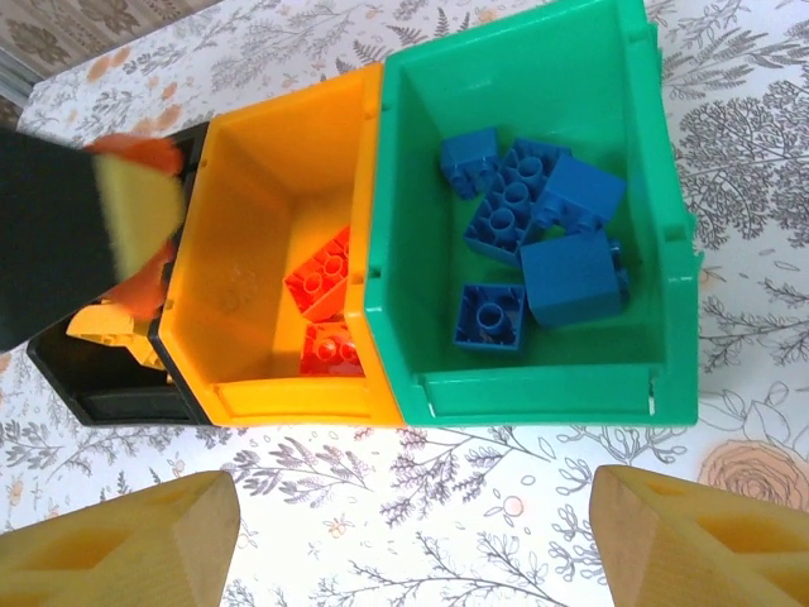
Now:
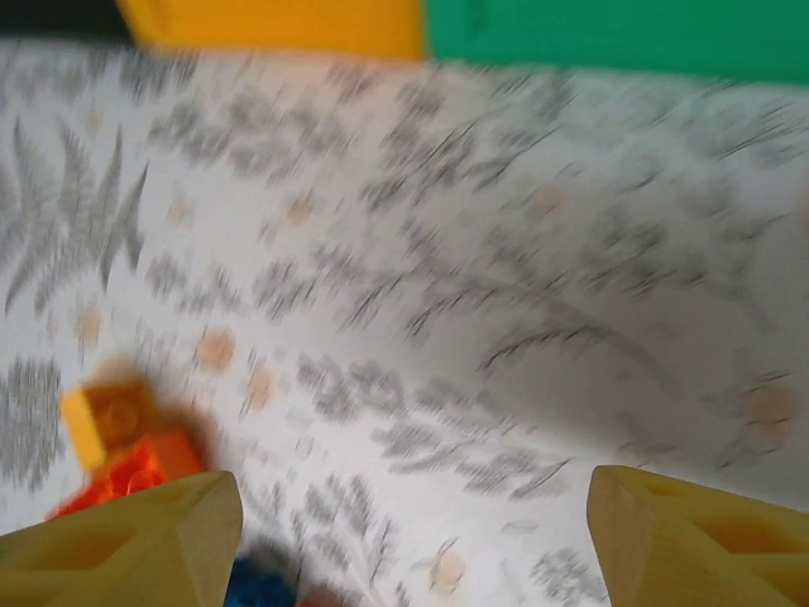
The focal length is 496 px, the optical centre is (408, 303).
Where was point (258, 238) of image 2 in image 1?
[308, 556]
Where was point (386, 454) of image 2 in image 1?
out of view
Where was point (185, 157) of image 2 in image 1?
[247, 492]
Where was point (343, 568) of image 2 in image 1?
out of view
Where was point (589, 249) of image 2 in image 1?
[555, 544]
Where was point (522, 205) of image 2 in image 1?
[499, 511]
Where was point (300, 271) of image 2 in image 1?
[342, 583]
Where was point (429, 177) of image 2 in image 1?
[427, 495]
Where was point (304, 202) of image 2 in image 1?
[339, 523]
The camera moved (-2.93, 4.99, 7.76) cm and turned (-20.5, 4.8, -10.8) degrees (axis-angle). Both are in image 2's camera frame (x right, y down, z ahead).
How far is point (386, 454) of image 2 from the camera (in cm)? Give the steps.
In image 1: out of view, so can't triangulate
Depth: about 18.2 cm
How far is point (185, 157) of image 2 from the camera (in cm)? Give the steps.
In image 1: (247, 492)
Lens distortion: small
With the camera's turn undone = (247, 492) rotated by (20.5, -4.8, 10.8) degrees = (195, 274)
Parallax in y = 274 - 157 = 117 px
Pixels from centre = 274 - 303 = -29 px
Depth = (focal length * move down - pixels from centre * move ahead) / parallax = (496 * 4.99 - (-29) * 7.76) / 117 = (2475.04 - (-225.04)) / 117 = 2700.08 / 117 = 23.1 cm
